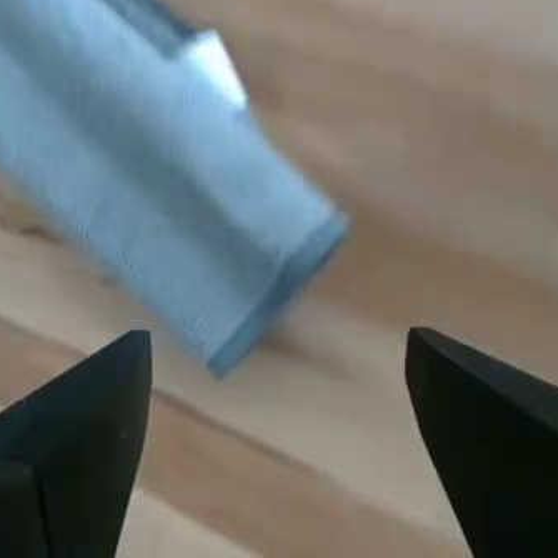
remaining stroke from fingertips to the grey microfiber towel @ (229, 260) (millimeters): 39
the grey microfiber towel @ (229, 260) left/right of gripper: left
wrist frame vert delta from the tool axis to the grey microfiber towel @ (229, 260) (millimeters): 5 up
